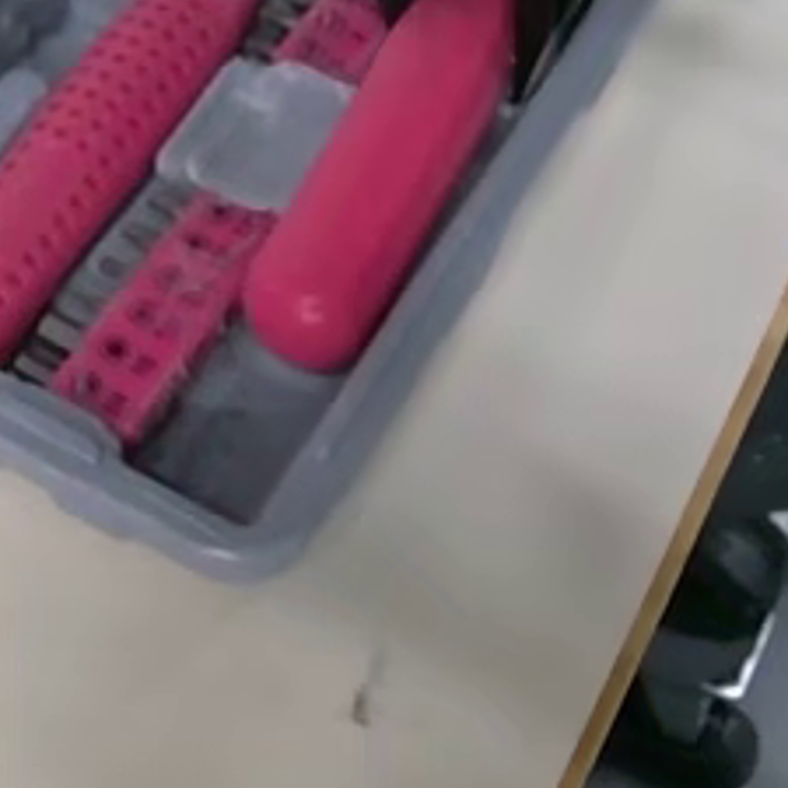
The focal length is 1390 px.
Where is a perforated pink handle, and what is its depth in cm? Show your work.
Location: (344, 246)
Edges: (351, 104), (463, 171)
Size in pixels = √((463 − 351)² + (171 − 104)²) = 131 px
Actual size ≈ 2.2 cm
Distance = focal length × actual size / size in pixels = 1390 × 2.2 / 131 = 23.3 cm
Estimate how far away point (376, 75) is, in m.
0.239
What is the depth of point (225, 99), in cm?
24.7
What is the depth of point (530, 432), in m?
0.237
